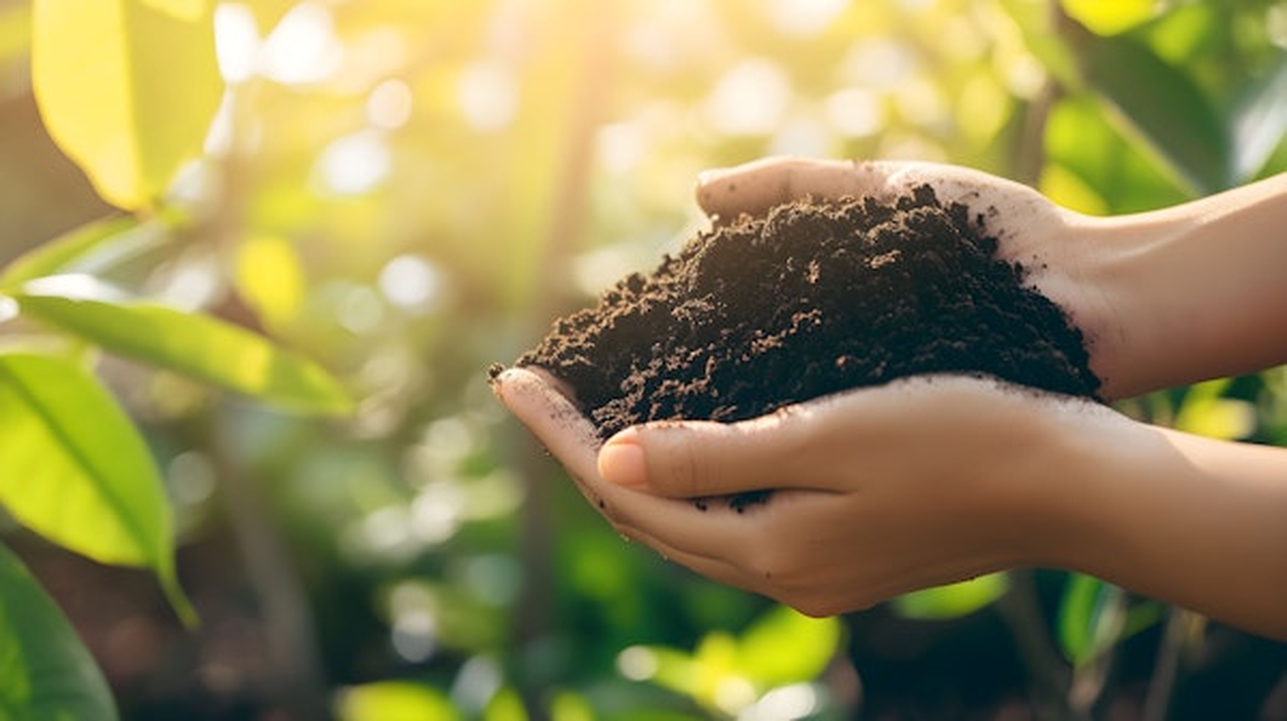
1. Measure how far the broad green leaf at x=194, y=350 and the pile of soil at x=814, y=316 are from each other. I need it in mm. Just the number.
181
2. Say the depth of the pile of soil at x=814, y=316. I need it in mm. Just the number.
614
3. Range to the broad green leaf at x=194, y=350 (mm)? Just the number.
642
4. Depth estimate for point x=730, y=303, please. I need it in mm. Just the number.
642
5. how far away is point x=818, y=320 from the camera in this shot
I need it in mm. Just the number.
611
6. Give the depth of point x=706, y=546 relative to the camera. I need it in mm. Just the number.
579
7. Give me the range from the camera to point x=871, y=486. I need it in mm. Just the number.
559
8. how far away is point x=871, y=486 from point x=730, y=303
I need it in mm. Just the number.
101
